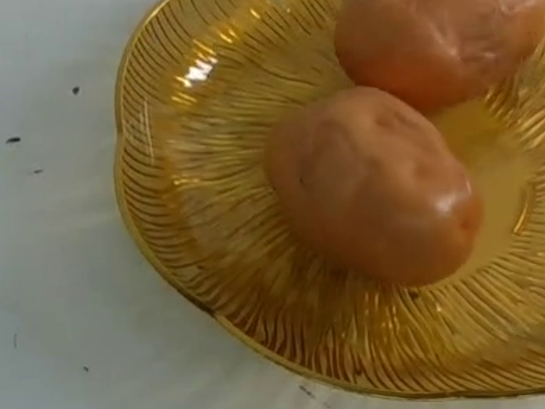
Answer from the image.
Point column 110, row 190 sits 21.0 in from the camera.
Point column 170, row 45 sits 21.0 in from the camera.
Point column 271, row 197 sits 20.6 in from the camera.
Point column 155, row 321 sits 19.7 in from the camera.
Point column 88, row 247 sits 20.4 in from the camera.
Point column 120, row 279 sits 20.1 in from the camera.
